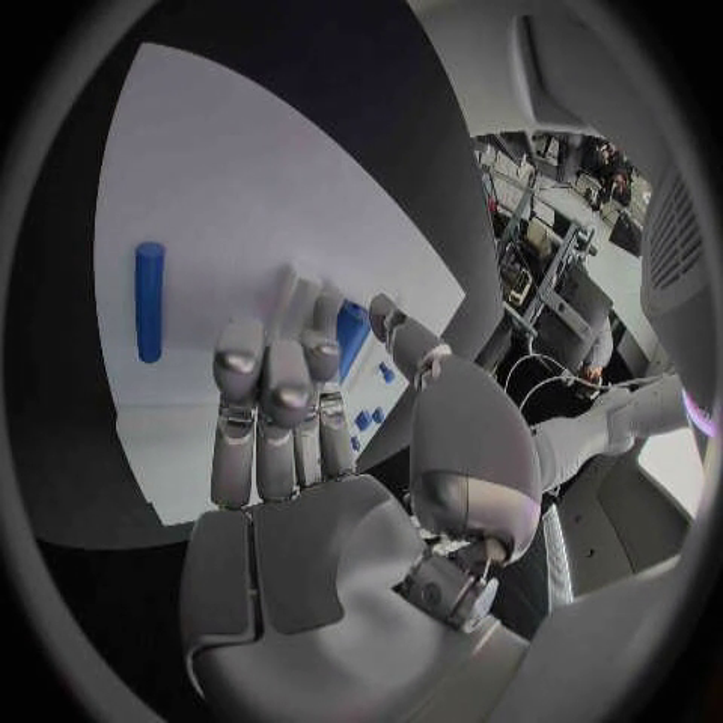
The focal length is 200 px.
1. Distance of the spot at <479, 295> from the lens? Report lengths in cm. Round it. Write numbers in words.
thirty-four centimetres
2. Where along the depth axis is the spot at <347, 255>, counting from the camera? Report lengths in cm. Round it. Write numbers in words.
fourteen centimetres
3. Depth-wise, the spot at <312, 285> or the spot at <518, 235>: which comes first?
the spot at <312, 285>
4. Along the viewing direction, how far away is the spot at <271, 211>? Report lengths in cm. Round it. Write numbers in words.
nine centimetres
5. At what distance from the camera does the spot at <244, 291> appear? Report lengths in cm. Round it. Write numbers in words.
eleven centimetres
6. How far is the spot at <199, 386> from where the picture was taken? Report lengths in cm. Round it. Write numbers in words.
twelve centimetres
